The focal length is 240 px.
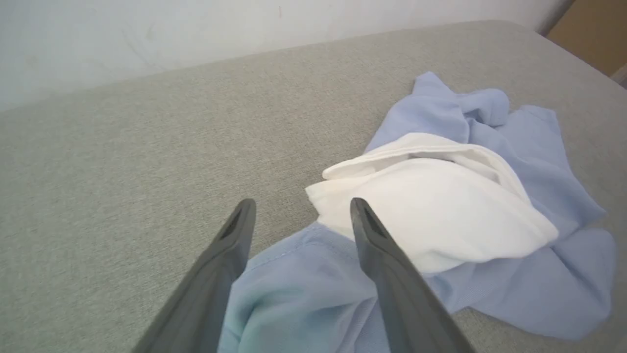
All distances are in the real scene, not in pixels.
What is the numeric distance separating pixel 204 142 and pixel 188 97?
0.082 metres

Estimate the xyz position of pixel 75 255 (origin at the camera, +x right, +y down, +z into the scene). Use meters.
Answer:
(-0.178, 0.065, 0.174)

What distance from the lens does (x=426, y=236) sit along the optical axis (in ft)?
0.455

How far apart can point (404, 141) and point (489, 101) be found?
0.127 metres

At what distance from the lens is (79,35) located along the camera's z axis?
0.338 meters

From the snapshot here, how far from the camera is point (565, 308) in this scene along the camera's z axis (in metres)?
0.158

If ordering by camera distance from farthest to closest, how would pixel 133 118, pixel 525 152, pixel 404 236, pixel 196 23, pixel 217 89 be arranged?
pixel 196 23
pixel 217 89
pixel 133 118
pixel 525 152
pixel 404 236

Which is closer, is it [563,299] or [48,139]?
[563,299]

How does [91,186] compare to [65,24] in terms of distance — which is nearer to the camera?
[91,186]

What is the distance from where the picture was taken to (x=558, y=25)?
0.755m

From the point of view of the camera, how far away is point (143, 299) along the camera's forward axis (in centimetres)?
16.3

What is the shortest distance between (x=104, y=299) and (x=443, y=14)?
84.6 centimetres

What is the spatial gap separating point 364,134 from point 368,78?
4.08 inches

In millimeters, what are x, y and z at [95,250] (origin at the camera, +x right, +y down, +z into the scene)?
(-164, 61, 178)

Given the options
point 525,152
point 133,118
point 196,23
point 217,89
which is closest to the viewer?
point 525,152

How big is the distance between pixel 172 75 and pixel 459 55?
0.422m

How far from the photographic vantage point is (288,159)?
0.229 m

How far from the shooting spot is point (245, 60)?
1.106 ft

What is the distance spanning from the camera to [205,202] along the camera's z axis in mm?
201

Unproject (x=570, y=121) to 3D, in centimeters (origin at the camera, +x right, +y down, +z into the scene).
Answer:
(33.8, -6.3, 29.4)

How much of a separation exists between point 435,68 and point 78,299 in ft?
1.481

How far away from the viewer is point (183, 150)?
23.1 cm

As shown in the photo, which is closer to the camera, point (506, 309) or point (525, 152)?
point (506, 309)
